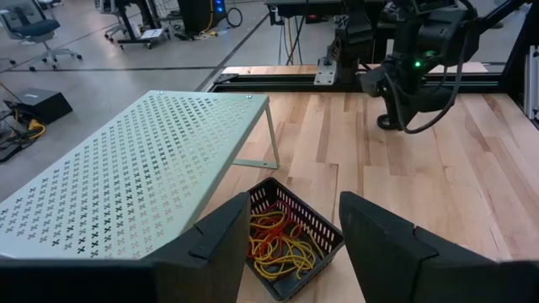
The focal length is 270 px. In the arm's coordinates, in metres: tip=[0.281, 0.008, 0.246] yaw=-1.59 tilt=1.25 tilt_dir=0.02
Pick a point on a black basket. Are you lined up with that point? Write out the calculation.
Black basket: at (270, 192)
Spot straight below the gripper: below the picture
Error right in the picture ≈ -0.040 m
Error up in the picture ≈ 0.225 m
Picture right, in the arm's axes = (cos(yaw), sin(yaw)) = (cos(-1.59), sin(-1.59)) = (-0.019, -1.000)
Picture up, in the arm's axes = (-sin(yaw), cos(yaw)) = (1.000, -0.019)
Move = error right × picture right + error up × picture up = -0.040 × (-0.019, -1.000) + 0.225 × (1.000, -0.019) = (0.226, 0.036) m
New position = tip + move = (0.281, 0.008) + (0.226, 0.036) = (0.507, 0.044) m
Distance to move = √(0.226² + 0.036²) = 0.229 m
Lined up (within 0.02 m)? 0.229 ≥ 0.02, so no
